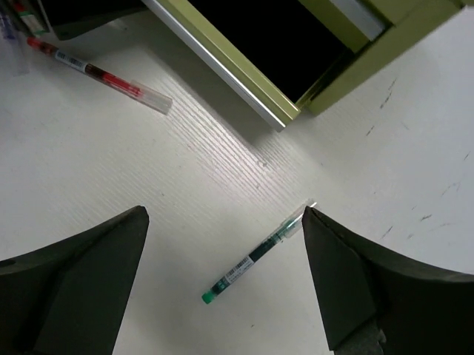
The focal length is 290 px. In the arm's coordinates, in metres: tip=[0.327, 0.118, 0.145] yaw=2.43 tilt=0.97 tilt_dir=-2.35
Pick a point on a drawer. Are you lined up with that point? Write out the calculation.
Drawer: at (272, 49)
Going straight down, the gripper lands at: (218, 209)
Offset right in the picture: about 0.046 m
Offset up in the picture: about 0.144 m
Picture right, in the arm's axes = (cos(yaw), sin(yaw)) = (cos(2.43), sin(2.43)) = (-0.757, 0.653)
Picture up, in the arm's axes = (-sin(yaw), cos(yaw)) = (-0.653, -0.757)
Move = offset right * picture right + offset up * picture up = 0.046 * (-0.757, 0.653) + 0.144 * (-0.653, -0.757) = (-0.129, -0.079) m
Goal = tip + move = (0.327, 0.118) + (-0.129, -0.079) = (0.198, 0.039) m
Distance to move = sqrt((-0.129)^2 + (-0.079)^2) = 0.151 m
Lined up (within 0.02 m)? 0.151 >= 0.02, so no
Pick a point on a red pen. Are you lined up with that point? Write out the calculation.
Red pen: at (134, 89)
Going straight down, the gripper lands at: (218, 209)
Offset right in the picture: about -0.080 m
Offset up in the picture: about 0.112 m
Picture right, in the arm's axes = (cos(yaw), sin(yaw)) = (cos(2.43), sin(2.43)) = (-0.757, 0.653)
Picture up, in the arm's axes = (-sin(yaw), cos(yaw)) = (-0.653, -0.757)
Move = offset right * picture right + offset up * picture up = -0.080 * (-0.757, 0.653) + 0.112 * (-0.653, -0.757) = (-0.013, -0.137) m
Goal = tip + move = (0.327, 0.118) + (-0.013, -0.137) = (0.314, -0.019) m
Distance to move = sqrt((-0.013)^2 + (-0.137)^2) = 0.138 m
Lined up (within 0.02 m)? 0.138 >= 0.02, so no
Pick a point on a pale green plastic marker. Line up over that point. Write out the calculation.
Pale green plastic marker: at (286, 229)
Going straight down, the gripper lands at: (218, 209)
Offset right in the picture: about 0.067 m
Offset up in the picture: about -0.019 m
Picture right, in the arm's axes = (cos(yaw), sin(yaw)) = (cos(2.43), sin(2.43)) = (-0.757, 0.653)
Picture up, in the arm's axes = (-sin(yaw), cos(yaw)) = (-0.653, -0.757)
Move = offset right * picture right + offset up * picture up = 0.067 * (-0.757, 0.653) + (-0.019) * (-0.653, -0.757) = (-0.038, 0.058) m
Goal = tip + move = (0.327, 0.118) + (-0.038, 0.058) = (0.289, 0.176) m
Distance to move = sqrt((-0.038)^2 + 0.058^2) = 0.069 m
Lined up before moving (within 0.02 m)? 0.069 >= 0.02, so no
